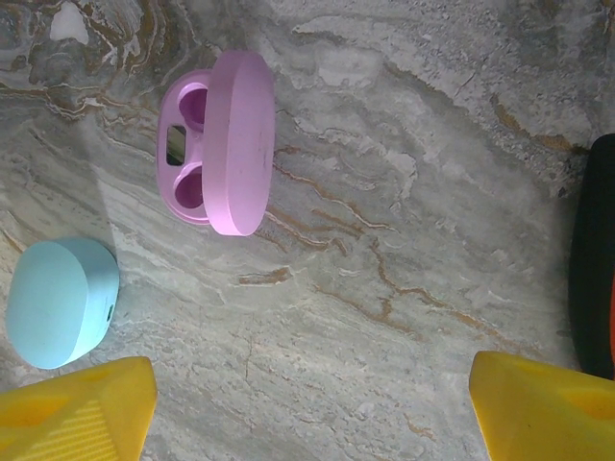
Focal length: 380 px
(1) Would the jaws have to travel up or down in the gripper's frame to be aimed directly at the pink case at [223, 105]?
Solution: Move the gripper up.
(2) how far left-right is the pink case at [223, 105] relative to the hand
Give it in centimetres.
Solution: About 2.5 cm to the left.
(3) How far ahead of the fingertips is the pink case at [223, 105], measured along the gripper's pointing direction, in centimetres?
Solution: About 4.0 cm.
